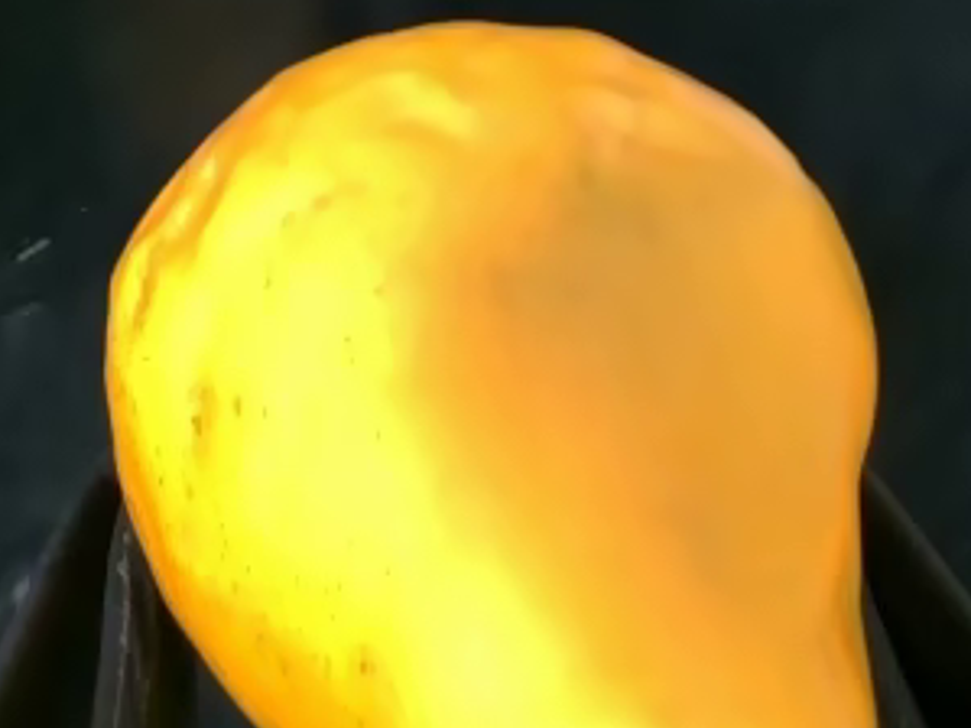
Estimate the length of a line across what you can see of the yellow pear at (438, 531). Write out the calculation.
Actual size ≈ 5.2 cm
Opposite edges: (140, 536), (857, 526)
Size in the image = √((857 − 140)² + (536 − 526)²) = 717 px
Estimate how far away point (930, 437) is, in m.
0.180
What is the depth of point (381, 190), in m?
0.069
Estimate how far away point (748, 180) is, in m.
0.077
